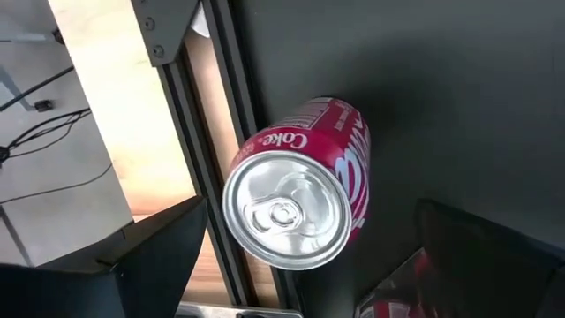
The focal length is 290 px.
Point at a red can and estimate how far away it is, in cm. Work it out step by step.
Pixel: (295, 203)
Edges: (268, 128), (342, 248)
Size in pixels = √((342 - 268)² + (248 - 128)²) = 141 px
Actual size ≈ 5.5 cm
Depth = focal length · actual size / size in pixels = 290 · 5.5 / 141 = 11.3 cm
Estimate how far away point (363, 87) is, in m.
0.207
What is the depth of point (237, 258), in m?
0.273
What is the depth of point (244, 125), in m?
0.226
